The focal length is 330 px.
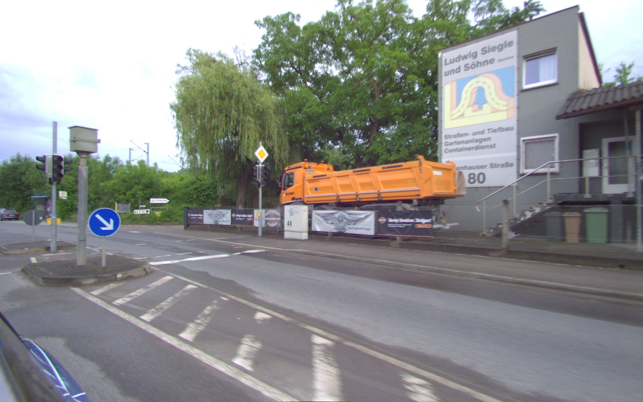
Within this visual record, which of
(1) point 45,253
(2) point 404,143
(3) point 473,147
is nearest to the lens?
(1) point 45,253

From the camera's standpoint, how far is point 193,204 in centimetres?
4051

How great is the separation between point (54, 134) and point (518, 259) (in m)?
14.5

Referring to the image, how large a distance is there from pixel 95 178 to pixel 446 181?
4020cm

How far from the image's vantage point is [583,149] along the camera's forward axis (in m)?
12.0

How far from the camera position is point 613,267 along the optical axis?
713 centimetres

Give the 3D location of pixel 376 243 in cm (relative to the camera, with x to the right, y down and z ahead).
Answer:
(205, 144, 1133)

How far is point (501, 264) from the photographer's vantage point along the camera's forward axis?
25.8 ft

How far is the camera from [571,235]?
10507 mm

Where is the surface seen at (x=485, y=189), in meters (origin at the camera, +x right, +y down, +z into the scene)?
(7.02, -0.42, 13.86)

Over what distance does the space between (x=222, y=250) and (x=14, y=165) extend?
2181 inches

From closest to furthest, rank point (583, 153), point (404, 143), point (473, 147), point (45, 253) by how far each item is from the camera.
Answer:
point (45, 253) < point (583, 153) < point (473, 147) < point (404, 143)

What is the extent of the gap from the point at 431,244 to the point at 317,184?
5.74 m

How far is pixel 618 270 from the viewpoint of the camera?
22.5 feet

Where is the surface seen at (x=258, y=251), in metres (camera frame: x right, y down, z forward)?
(-2.03, 1.76, 11.67)

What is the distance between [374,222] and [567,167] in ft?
23.9

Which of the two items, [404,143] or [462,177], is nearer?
[462,177]

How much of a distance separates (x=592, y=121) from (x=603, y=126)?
1.93 ft

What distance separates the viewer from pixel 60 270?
7.13m

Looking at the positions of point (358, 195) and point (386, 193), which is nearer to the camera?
point (386, 193)

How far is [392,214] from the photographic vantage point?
36.1 feet

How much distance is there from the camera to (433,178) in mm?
10902

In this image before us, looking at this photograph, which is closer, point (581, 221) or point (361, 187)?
point (581, 221)
